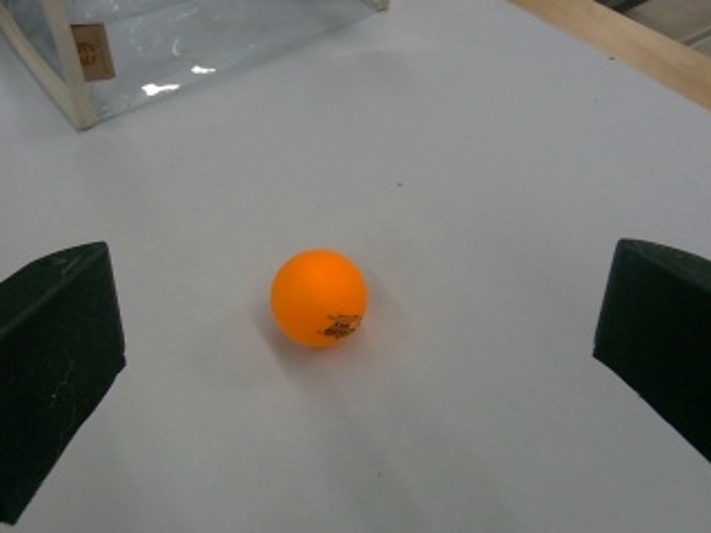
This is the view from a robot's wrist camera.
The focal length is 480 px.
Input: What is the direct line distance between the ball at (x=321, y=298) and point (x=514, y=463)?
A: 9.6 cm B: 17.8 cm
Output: A
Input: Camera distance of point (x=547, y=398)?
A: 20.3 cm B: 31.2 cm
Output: A
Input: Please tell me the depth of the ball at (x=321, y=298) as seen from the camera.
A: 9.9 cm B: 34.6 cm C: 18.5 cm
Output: C
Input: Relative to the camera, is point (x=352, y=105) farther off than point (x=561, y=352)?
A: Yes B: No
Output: A
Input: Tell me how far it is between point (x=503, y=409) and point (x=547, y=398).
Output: 2.0 cm
